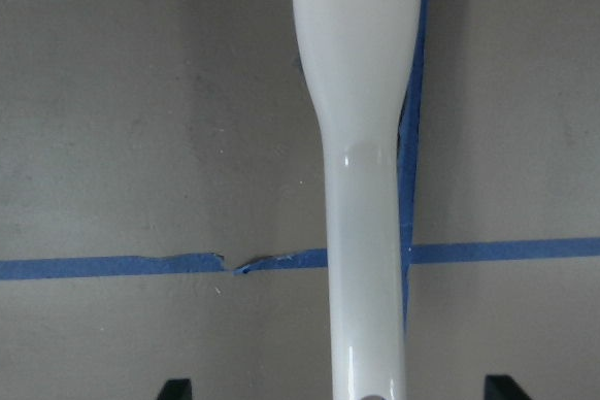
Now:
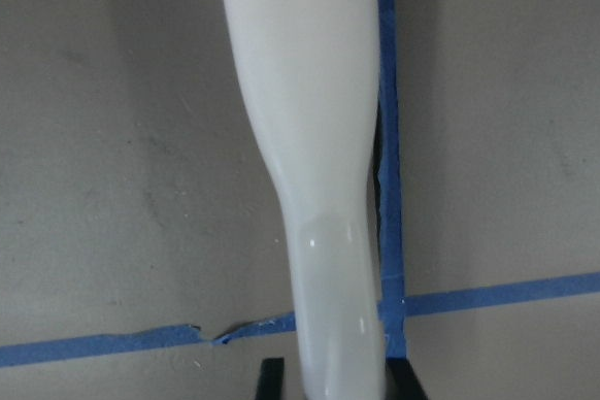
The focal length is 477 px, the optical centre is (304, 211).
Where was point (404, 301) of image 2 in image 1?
[411, 249]
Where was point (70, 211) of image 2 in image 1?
[117, 138]
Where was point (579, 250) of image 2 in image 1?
[574, 215]
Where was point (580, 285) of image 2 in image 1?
[571, 248]
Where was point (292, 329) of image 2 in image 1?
[306, 266]
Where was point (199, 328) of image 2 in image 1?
[223, 257]
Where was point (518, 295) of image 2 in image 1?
[514, 253]
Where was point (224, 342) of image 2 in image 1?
[244, 272]
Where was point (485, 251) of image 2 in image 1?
[488, 208]
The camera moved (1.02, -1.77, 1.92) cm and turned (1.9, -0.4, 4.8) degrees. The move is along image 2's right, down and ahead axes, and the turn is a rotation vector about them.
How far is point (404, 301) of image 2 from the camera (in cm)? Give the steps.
Same point in image 1: (411, 249)
Lens distortion: small
With the camera's turn undone = (411, 249) rotated by (-1.9, 0.4, -4.8) degrees = (418, 256)
Disparity in y = 256 − 301 = -45 px
Pixels from centre = 256 − 211 = 45 px
Depth = (focal length × move down − pixels from centre × move ahead) ÷ disparity = (477 × (-1.77) − 45 × 1.92) ÷ (-45) = (-844.29 − 86.4) ÷ (-45) = -930.69 ÷ (-45) = 20.7 cm
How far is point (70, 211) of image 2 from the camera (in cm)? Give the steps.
Same point in image 1: (117, 138)
Lens distortion: small
With the camera's turn undone = (117, 138) rotated by (-1.9, 0.4, -4.8) degrees = (117, 170)
Disparity in x = 117 − 70 = 47 px
Pixels from centre = 117 − 304 = -187 px
Depth = (focal length × move right − pixels from centre × move ahead) ÷ disparity = (477 × 1.02 − (-187) × 1.92) ÷ 47 = (486.54 − (-359.04)) ÷ 47 = 845.58 ÷ 47 = 18.0 cm
